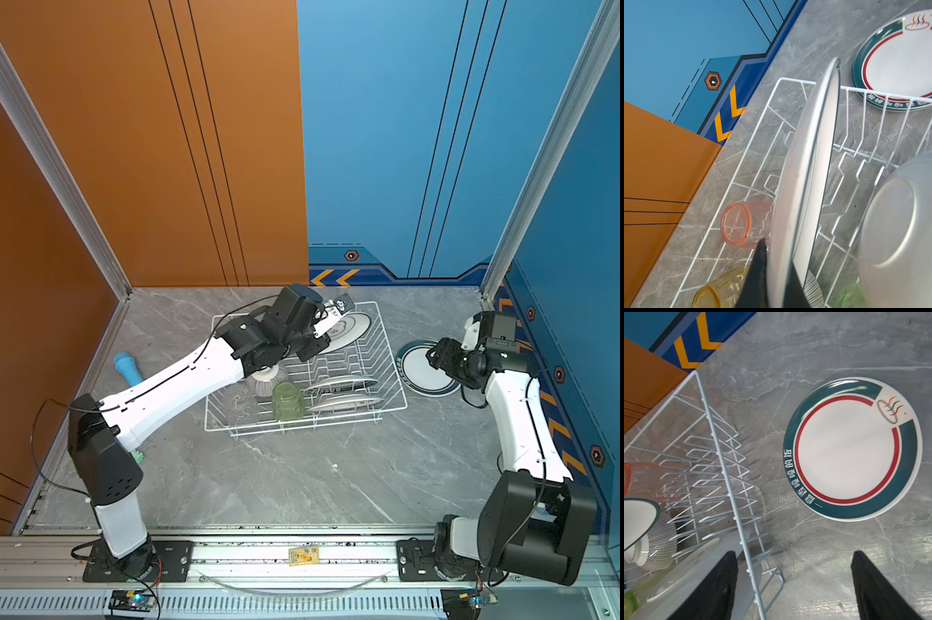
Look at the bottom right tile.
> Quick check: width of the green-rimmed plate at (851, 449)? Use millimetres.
around 181 mm
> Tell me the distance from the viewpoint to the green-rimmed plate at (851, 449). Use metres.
around 0.242 m
